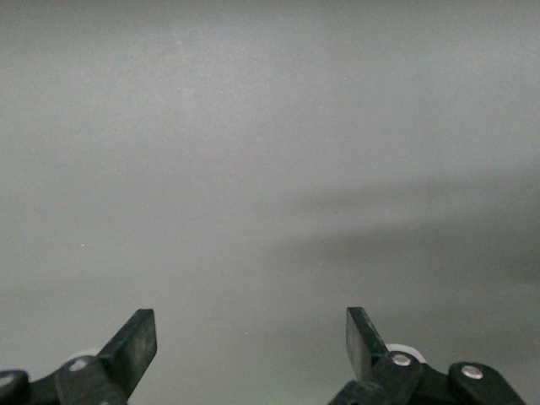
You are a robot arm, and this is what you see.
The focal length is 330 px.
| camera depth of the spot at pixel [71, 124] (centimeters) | 49.9 |
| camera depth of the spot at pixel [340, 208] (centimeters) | 52.3 |
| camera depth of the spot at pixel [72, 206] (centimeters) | 53.1 |
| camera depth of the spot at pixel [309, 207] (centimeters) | 52.4 |
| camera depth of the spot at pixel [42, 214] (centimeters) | 53.5 |
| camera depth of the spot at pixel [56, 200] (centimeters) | 52.9 |
